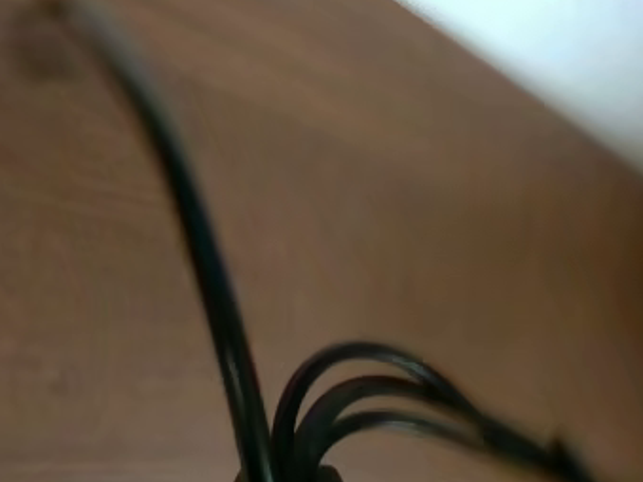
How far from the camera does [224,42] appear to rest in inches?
16.01

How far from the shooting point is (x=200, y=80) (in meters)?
0.389

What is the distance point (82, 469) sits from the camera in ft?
0.980

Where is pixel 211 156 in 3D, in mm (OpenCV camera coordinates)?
(-68, -52, 383)

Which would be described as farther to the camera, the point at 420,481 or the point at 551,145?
the point at 551,145

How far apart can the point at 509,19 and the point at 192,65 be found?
0.307 metres

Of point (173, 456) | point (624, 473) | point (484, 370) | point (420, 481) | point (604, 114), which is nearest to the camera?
point (173, 456)

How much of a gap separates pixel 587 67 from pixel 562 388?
0.309 meters

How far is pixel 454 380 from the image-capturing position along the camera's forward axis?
488 mm

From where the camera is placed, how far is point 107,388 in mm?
314

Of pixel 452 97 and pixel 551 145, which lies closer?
pixel 452 97

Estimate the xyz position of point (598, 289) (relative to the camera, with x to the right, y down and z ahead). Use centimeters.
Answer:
(29.4, 5.2, 66.1)

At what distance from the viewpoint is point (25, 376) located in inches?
11.45

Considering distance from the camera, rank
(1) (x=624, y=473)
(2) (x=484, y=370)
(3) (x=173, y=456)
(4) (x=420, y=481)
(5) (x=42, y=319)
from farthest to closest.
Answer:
(1) (x=624, y=473), (2) (x=484, y=370), (4) (x=420, y=481), (3) (x=173, y=456), (5) (x=42, y=319)

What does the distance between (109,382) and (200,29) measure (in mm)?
225

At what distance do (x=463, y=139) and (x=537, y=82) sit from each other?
0.144 metres

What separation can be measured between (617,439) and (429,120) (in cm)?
39.0

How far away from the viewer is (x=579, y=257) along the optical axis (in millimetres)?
649

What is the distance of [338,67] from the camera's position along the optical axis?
47.0 cm

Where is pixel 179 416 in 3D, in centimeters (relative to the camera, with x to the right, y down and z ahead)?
(-8.0, 9.8, 33.6)

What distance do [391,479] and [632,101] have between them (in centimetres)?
48.0

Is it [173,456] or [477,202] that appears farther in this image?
[477,202]

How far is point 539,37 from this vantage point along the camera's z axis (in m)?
0.571
